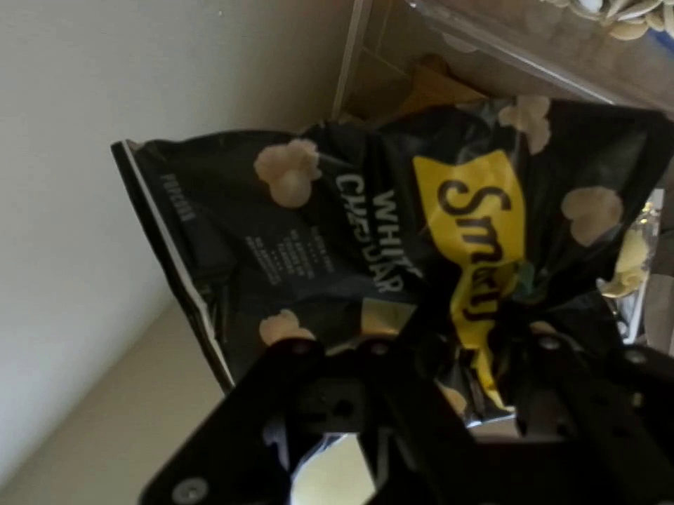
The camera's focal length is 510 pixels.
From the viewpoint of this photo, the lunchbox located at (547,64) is 25.6 cm away.
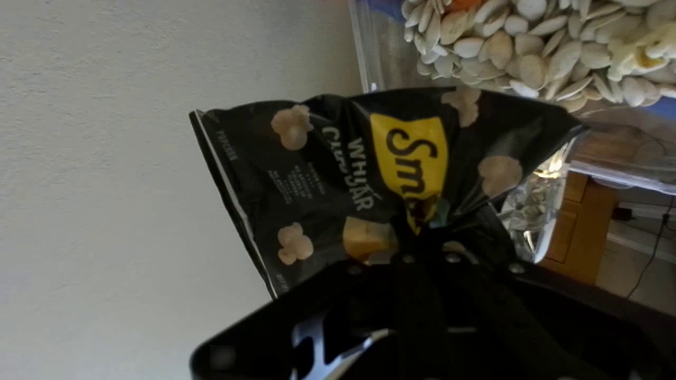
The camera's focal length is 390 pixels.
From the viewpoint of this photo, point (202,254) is 81.5 cm away.
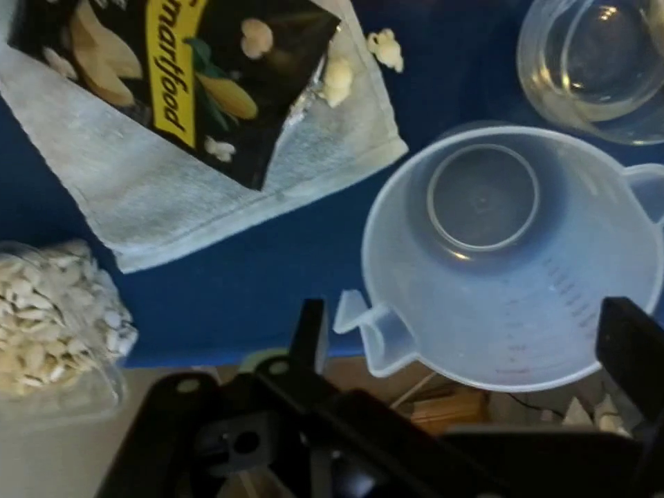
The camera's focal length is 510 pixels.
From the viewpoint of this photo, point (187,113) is 31.4 cm away.
